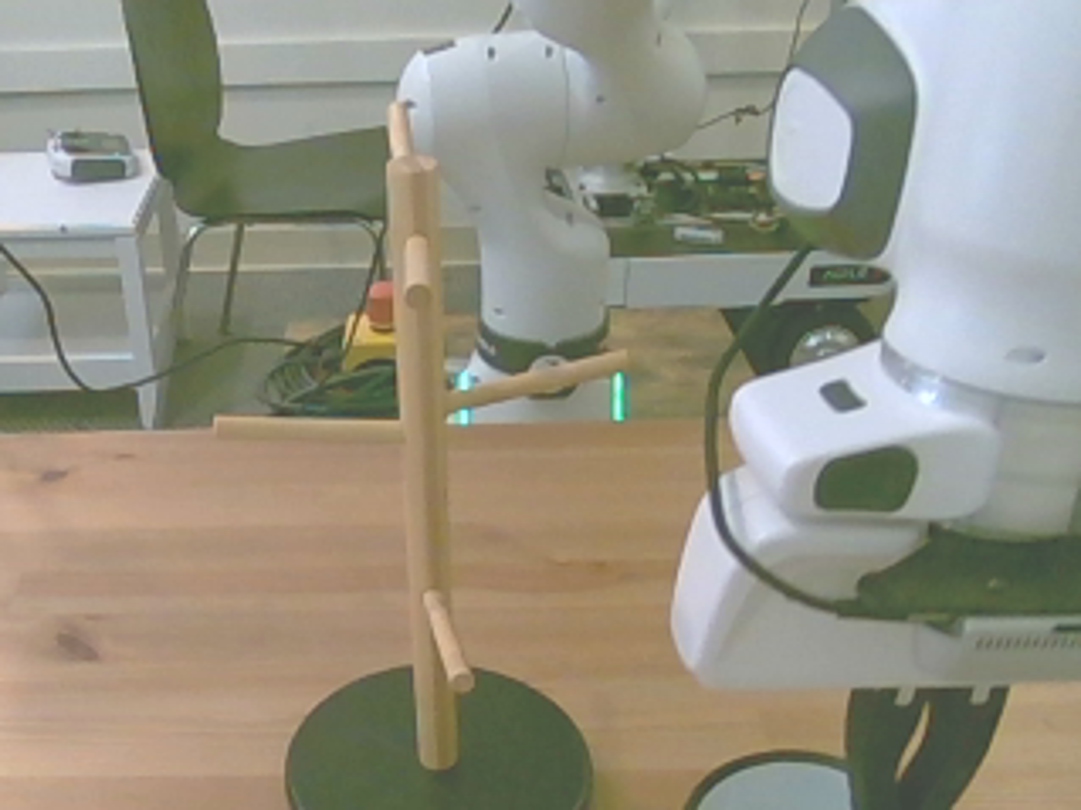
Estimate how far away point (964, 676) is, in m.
0.486
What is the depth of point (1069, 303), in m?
0.387
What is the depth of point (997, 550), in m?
0.437
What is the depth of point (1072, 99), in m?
0.363
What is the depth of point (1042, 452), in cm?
40.6
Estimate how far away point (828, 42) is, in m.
0.456
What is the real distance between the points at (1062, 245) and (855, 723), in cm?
21.1
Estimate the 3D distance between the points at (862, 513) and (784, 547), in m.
0.029
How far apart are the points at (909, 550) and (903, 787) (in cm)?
11.2
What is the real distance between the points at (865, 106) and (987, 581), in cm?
16.9
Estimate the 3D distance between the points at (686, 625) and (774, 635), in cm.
3.0
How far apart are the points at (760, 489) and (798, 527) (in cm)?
2.0
